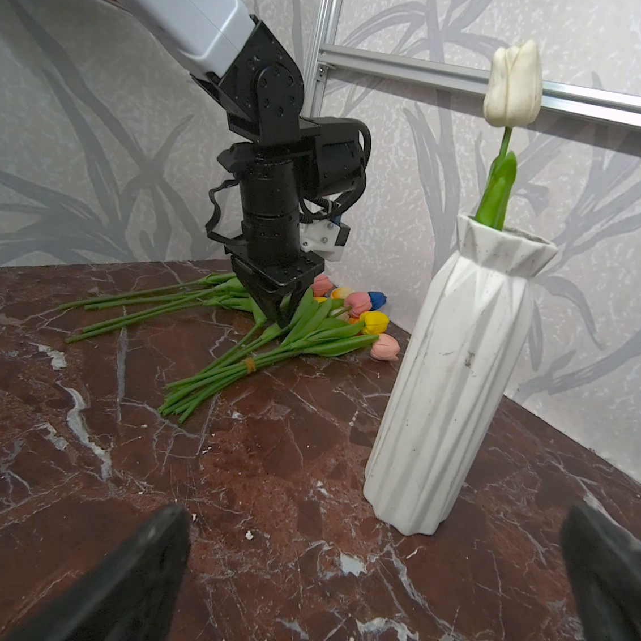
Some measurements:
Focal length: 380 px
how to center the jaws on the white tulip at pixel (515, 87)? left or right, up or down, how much Right by 8.6 cm; up by 9.3 cm
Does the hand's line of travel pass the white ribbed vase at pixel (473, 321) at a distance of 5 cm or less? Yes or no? No
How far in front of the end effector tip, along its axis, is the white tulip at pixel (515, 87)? Roughly 18.6 cm
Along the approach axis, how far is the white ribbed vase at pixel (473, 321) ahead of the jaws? Roughly 16.0 cm
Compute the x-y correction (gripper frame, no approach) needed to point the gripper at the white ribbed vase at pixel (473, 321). Right by 7.1 cm; down by 3.7 cm
